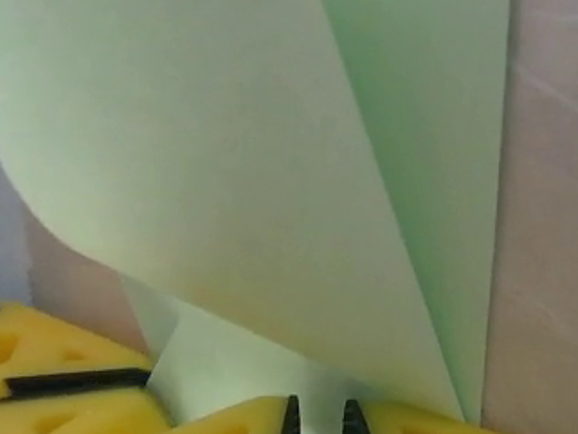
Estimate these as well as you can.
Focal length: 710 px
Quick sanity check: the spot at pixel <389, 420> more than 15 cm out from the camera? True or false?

false

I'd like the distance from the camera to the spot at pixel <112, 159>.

10.4 cm

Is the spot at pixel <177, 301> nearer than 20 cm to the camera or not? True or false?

true

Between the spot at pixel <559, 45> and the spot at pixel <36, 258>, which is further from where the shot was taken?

the spot at pixel <36, 258>

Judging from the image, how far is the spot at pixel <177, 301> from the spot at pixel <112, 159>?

2.3 cm

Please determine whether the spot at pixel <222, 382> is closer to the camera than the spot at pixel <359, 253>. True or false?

false

